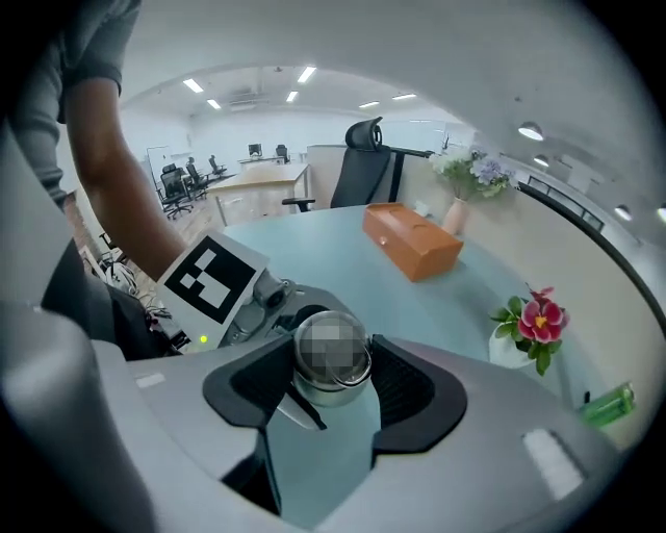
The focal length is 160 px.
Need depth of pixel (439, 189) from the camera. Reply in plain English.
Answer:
Roughly 54.4 cm.
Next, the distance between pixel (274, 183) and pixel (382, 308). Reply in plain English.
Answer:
Roughly 121.5 cm in a straight line.
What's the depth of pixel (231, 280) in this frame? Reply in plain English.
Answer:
Maybe 10.6 cm.
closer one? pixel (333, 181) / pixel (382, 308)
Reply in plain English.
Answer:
Pretty sure it's pixel (382, 308).
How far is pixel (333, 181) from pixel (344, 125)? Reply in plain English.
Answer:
That's roughly 472.8 cm.
